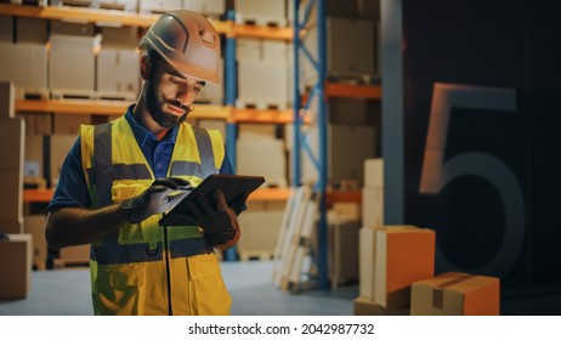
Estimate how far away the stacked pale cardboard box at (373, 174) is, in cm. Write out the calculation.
Edge pixels: (374, 158), (374, 187)
Actual size ≈ 30.5 cm
Size in pixels = 187 − 158 = 29 px
Focal length ≈ 610 px
Distance from the camera = focal length × actual size / size in pixels = 610 × 30.5 / 29 = 641.6 cm
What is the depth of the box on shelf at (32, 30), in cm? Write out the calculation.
Edge pixels: (17, 30), (46, 30)
Actual size ≈ 31.6 cm
Size in pixels = 46 − 17 = 29 px
Distance from the camera = focal length × actual size / size in pixels = 610 × 31.6 / 29 = 664.7 cm
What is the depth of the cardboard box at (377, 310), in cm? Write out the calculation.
Edge pixels: (353, 307), (409, 307)
Actual size ≈ 38.2 cm
Size in pixels = 409 − 353 = 56 px
Distance from the camera = focal length × actual size / size in pixels = 610 × 38.2 / 56 = 416.1 cm
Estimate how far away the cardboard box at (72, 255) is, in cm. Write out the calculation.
Edge pixels: (55, 259), (89, 255)
Actual size ≈ 39.4 cm
Size in pixels = √((89 − 55)² + (259 − 255)²) = 34 px
Distance from the camera = focal length × actual size / size in pixels = 610 × 39.4 / 34 = 706.9 cm
